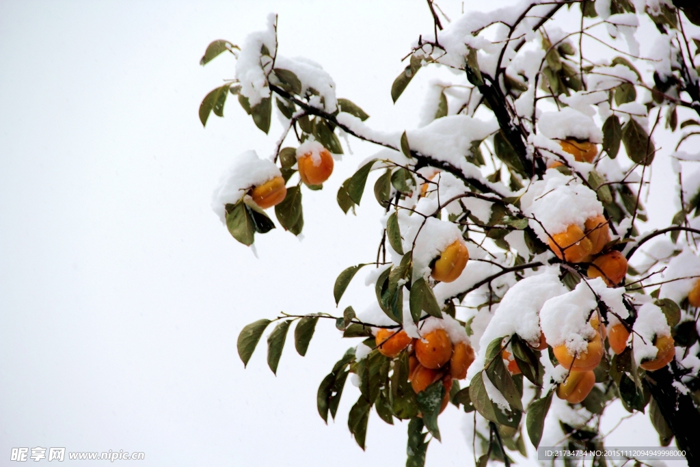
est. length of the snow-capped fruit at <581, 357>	62 millimetres
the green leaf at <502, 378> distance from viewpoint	1035 millimetres
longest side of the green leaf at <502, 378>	105 millimetres
